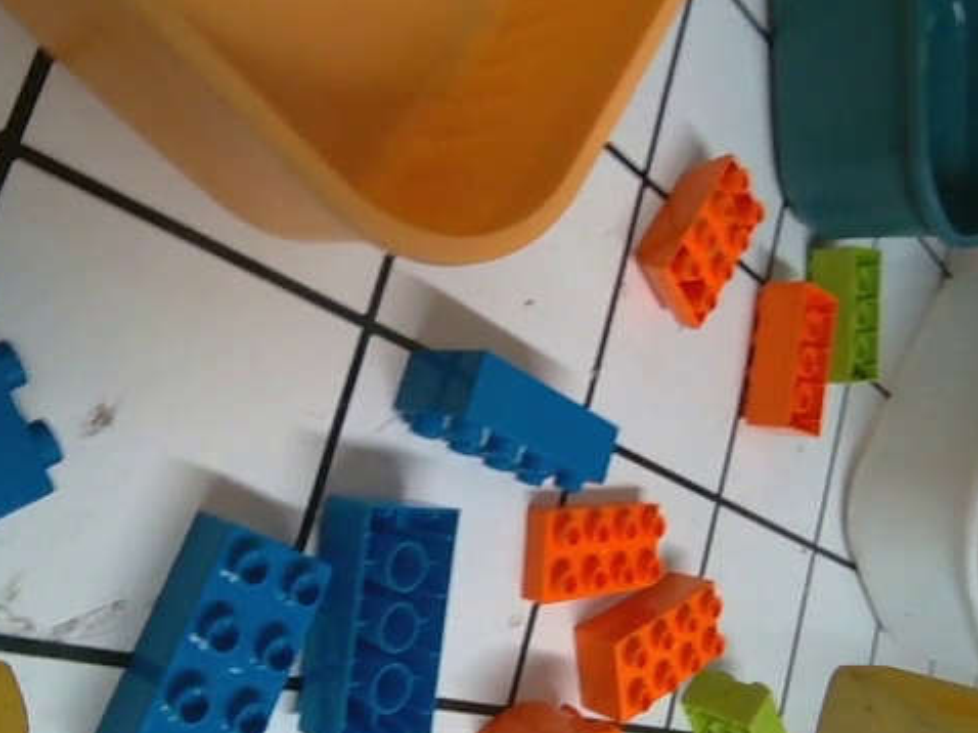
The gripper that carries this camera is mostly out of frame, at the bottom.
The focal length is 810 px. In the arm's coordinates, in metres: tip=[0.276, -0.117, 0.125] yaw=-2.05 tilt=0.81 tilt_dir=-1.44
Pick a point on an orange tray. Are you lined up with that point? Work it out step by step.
Orange tray: pixel (373, 56)
Spot straight below the gripper: (83, 544)
Gap right in the picture ≈ 0.076 m
Gap up in the picture ≈ 0.126 m
Picture right, in the arm's axes = (cos(yaw), sin(yaw)) = (cos(-2.05), sin(-2.05)) = (-0.461, -0.887)
Picture up, in the arm's axes = (-sin(yaw), cos(yaw)) = (0.887, -0.461)
Move = gap right × picture right + gap up × picture up = 0.076 × (-0.461, -0.887) + 0.126 × (0.887, -0.461) = (0.077, -0.125) m
New position = tip + move = (0.276, -0.117) + (0.077, -0.125) = (0.353, -0.242) m
Distance to move = √(0.077² + (-0.125)²) = 0.147 m
Lined up (within 0.02 m)? 0.147 ≥ 0.02, so no
